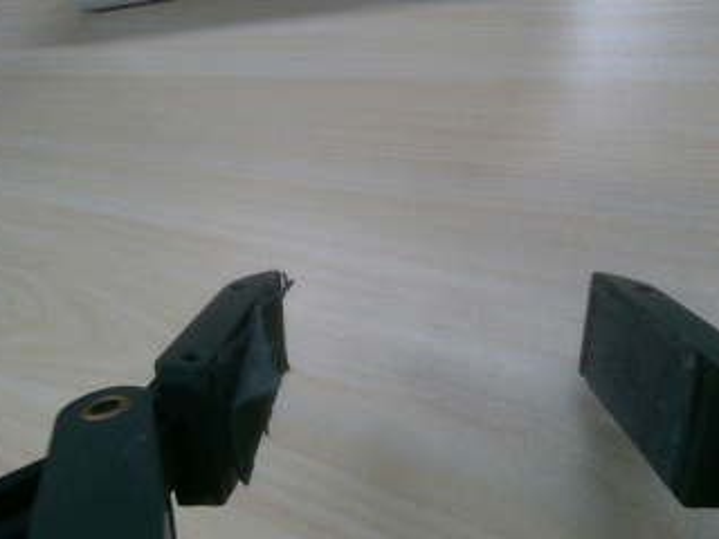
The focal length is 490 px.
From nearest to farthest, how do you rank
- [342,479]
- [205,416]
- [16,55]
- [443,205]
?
[205,416], [342,479], [443,205], [16,55]

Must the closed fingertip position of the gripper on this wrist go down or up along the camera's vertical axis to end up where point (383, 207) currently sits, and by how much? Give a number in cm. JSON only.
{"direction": "up", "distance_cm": 2.7}

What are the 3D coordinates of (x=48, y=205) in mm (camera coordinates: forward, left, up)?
(236, 145, 30)

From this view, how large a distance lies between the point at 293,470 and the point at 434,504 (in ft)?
0.13

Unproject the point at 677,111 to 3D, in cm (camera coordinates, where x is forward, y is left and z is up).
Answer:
(14.5, -9.9, 4.9)

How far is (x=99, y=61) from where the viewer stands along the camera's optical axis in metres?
0.29

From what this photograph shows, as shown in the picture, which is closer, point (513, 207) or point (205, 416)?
point (205, 416)

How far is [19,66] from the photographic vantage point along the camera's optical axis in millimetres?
327

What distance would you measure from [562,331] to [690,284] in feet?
0.11

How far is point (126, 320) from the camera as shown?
0.596 feet

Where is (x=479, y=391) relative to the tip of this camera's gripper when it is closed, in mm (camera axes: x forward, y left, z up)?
(14, -16, -25)

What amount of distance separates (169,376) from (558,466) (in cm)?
9.0

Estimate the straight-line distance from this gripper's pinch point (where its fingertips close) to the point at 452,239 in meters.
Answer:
0.04

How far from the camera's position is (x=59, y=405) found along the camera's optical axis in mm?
173

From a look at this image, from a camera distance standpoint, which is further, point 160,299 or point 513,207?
point 160,299

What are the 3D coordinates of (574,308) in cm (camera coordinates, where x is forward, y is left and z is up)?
(12.7, -5.7, -1.1)

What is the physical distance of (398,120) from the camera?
0.18 m

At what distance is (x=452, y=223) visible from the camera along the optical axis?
154 millimetres

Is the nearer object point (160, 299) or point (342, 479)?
point (342, 479)

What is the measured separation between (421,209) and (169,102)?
15.5cm

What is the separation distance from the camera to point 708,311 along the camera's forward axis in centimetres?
11.5

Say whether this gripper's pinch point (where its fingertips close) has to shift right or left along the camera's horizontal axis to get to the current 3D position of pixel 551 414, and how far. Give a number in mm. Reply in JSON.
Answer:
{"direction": "right", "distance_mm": 32}

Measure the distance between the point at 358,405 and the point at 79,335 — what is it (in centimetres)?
11.5

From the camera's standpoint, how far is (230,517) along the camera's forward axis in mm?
132

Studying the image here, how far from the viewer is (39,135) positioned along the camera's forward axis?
0.27m

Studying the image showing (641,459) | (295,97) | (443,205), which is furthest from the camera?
(295,97)

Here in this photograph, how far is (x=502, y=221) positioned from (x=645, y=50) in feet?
0.27
